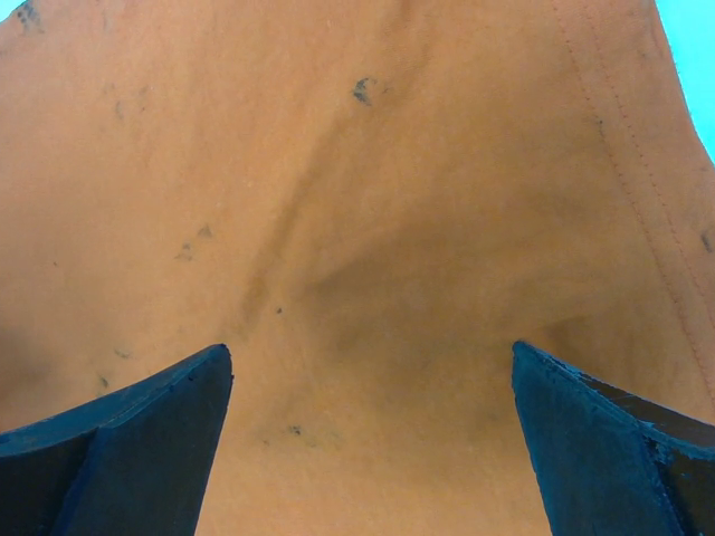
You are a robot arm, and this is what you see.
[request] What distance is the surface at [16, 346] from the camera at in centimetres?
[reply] 22.6
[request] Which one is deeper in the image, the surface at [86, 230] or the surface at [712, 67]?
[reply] surface at [86, 230]
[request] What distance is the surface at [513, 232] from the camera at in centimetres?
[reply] 14.2
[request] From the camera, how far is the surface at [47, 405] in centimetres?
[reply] 22.8
